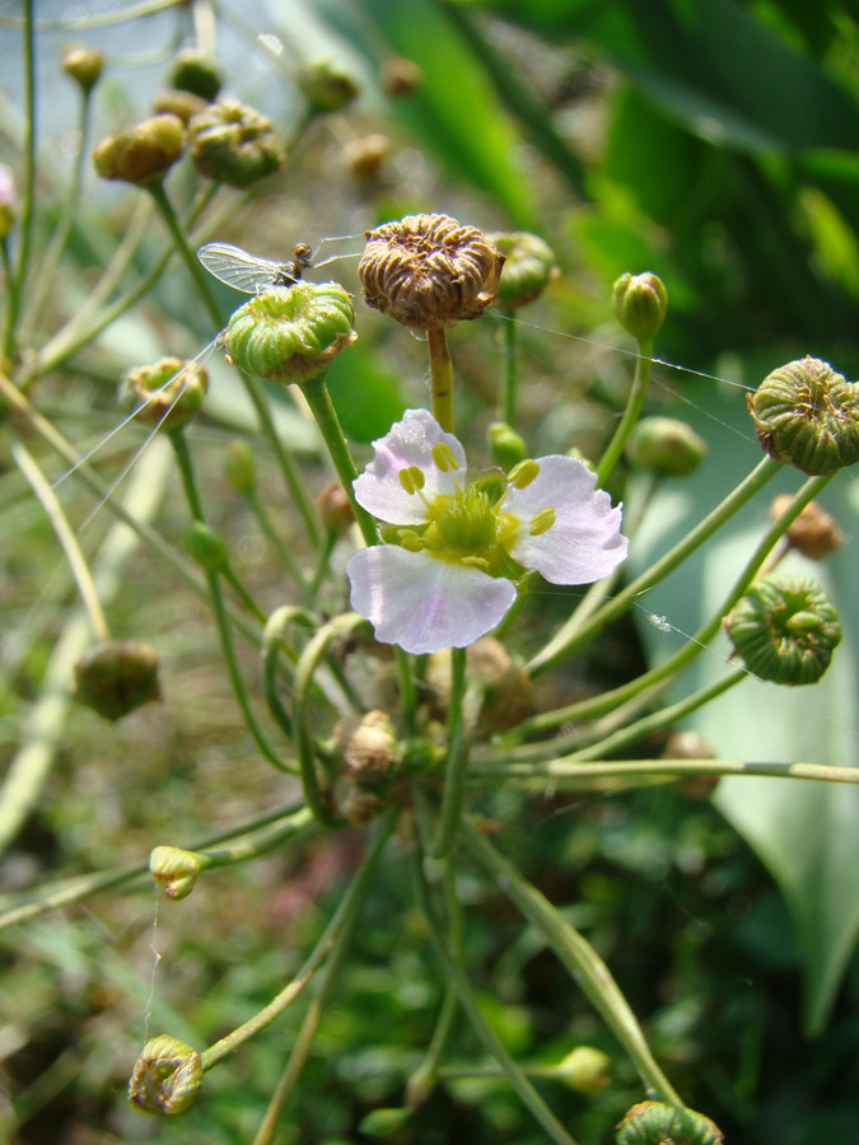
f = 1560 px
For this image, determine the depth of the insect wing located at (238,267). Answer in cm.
about 6.5 cm

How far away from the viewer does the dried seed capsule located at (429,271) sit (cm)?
about 6.0 cm

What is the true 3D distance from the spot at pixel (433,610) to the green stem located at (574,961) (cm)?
about 1.9 cm

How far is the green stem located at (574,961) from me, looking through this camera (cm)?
about 6.9 cm

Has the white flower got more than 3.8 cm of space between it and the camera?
yes

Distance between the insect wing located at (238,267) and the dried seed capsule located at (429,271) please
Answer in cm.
about 0.9 cm

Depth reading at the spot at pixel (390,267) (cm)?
about 6.1 cm

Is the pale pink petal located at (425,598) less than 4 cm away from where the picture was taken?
no

